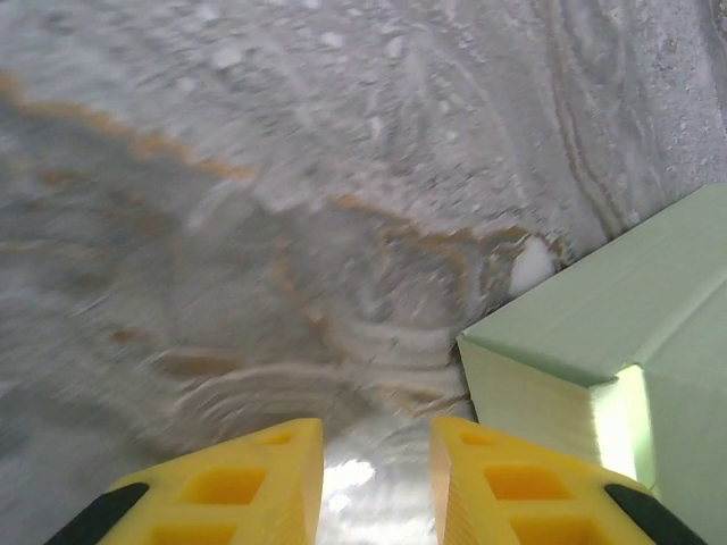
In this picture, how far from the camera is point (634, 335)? 90 mm
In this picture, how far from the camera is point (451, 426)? 82 mm
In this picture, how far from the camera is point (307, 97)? 89 mm
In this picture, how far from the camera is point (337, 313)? 96 mm
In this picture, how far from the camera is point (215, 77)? 79 mm
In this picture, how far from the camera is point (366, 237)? 98 mm
